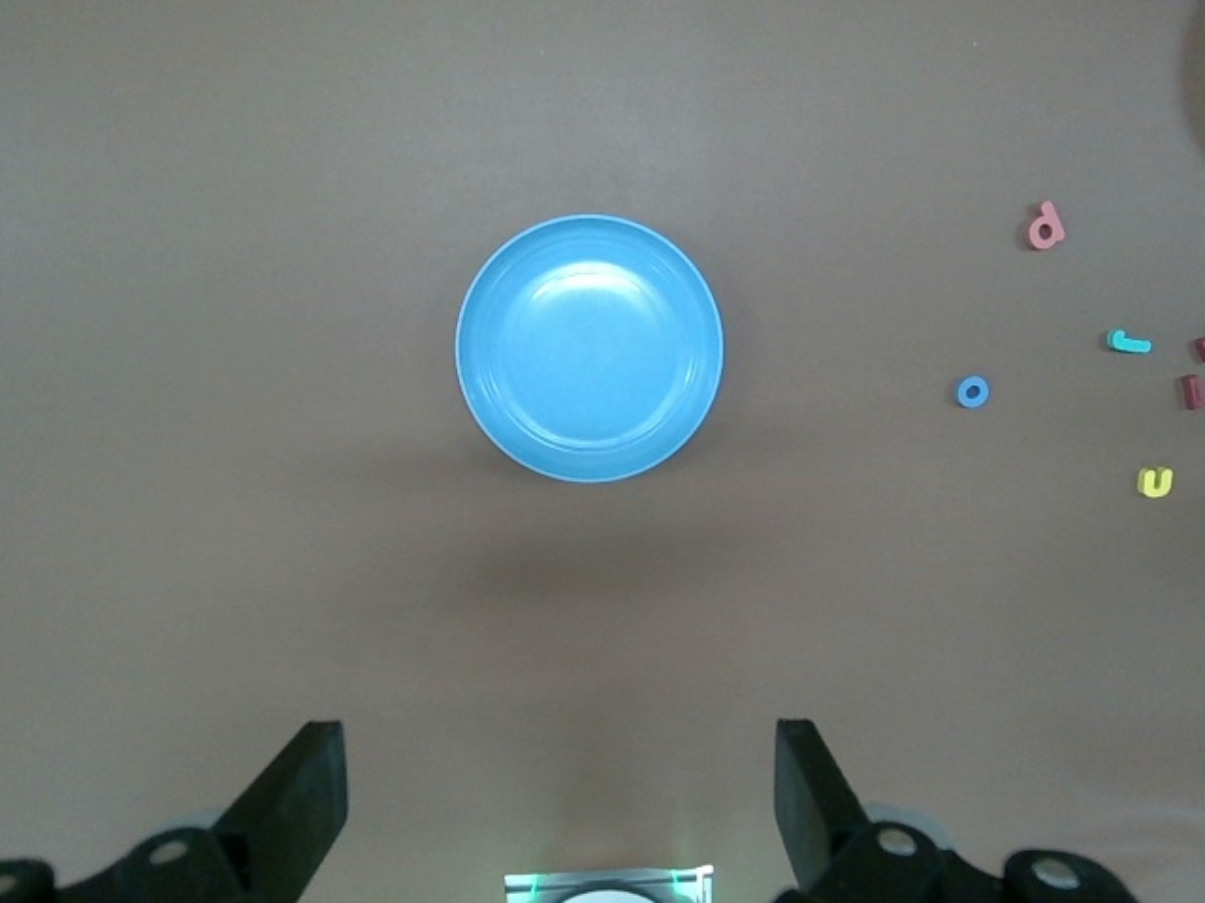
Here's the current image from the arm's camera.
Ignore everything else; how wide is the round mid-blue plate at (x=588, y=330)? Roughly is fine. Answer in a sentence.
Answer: The width of the round mid-blue plate at (x=588, y=330) is 0.20 meters.
